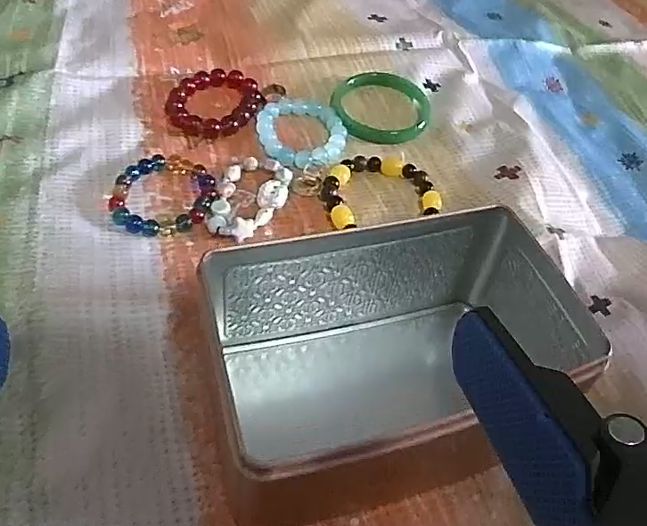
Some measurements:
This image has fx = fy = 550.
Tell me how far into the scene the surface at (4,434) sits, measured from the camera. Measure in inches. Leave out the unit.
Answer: 7.7
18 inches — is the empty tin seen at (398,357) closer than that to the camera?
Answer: yes
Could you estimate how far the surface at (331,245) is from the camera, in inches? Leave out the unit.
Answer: 8.7
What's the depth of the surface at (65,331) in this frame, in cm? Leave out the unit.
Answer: 23.7
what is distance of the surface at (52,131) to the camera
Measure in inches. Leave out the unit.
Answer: 12.9
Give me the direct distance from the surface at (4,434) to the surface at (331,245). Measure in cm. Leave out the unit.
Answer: 15.9
